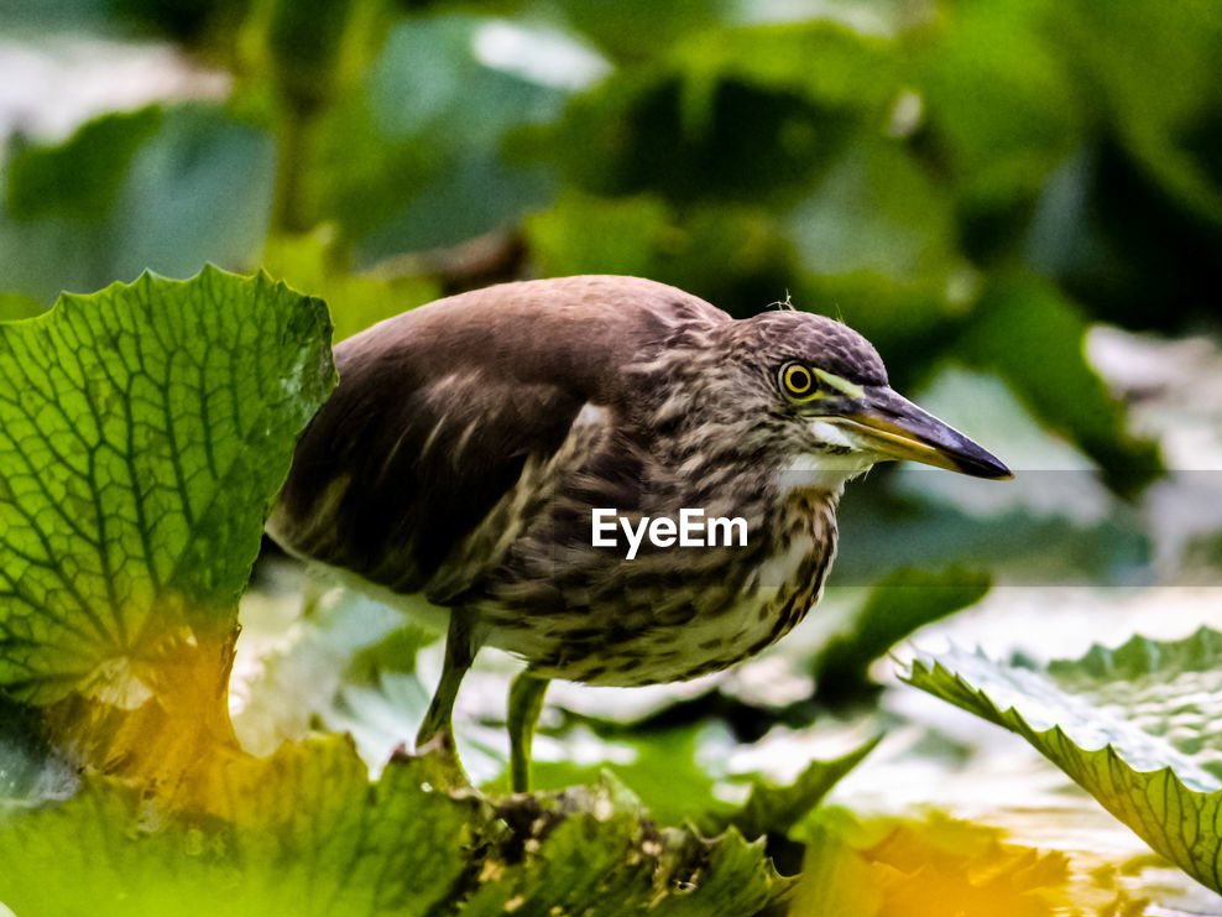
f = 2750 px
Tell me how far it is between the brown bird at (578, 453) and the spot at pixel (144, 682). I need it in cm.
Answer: ~18.0 cm
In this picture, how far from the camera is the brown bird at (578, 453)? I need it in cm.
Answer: ~101.8 cm
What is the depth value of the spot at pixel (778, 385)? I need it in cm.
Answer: ~101.1 cm
